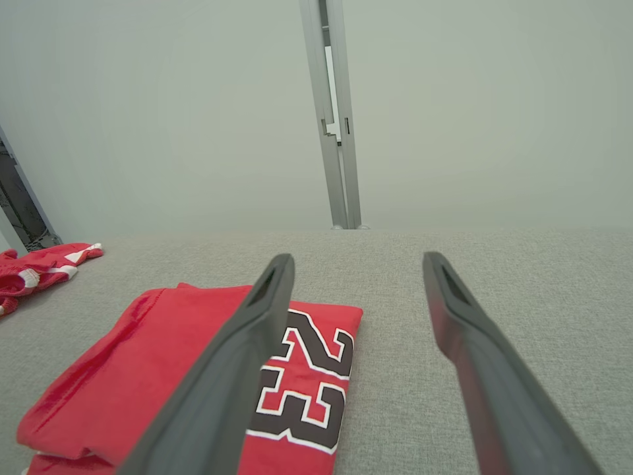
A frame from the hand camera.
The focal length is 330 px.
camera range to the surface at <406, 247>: 43 centimeters
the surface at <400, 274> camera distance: 37 centimeters
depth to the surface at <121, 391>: 24 centimeters
